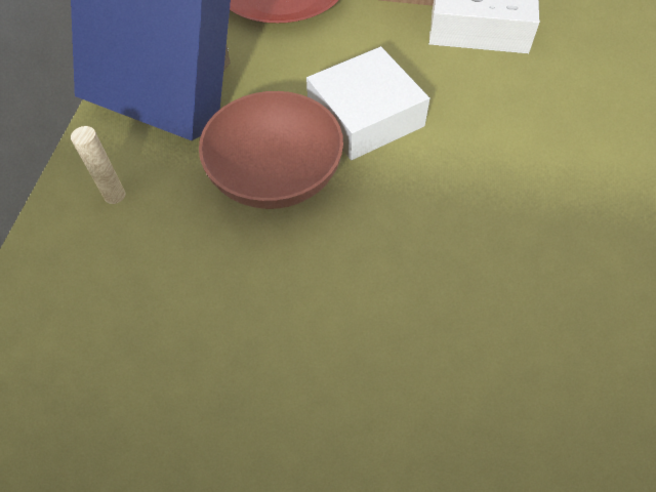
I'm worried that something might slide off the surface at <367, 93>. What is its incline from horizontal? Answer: 0°
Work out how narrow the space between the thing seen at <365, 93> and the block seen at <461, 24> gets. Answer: 3.1 inches
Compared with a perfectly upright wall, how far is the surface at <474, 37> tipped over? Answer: 0°
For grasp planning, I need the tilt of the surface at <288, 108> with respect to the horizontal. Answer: 67°
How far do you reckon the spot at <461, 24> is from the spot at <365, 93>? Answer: 6.4 inches
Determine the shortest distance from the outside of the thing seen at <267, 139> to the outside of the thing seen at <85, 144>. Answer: 3.2 inches
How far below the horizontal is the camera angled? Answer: 58°
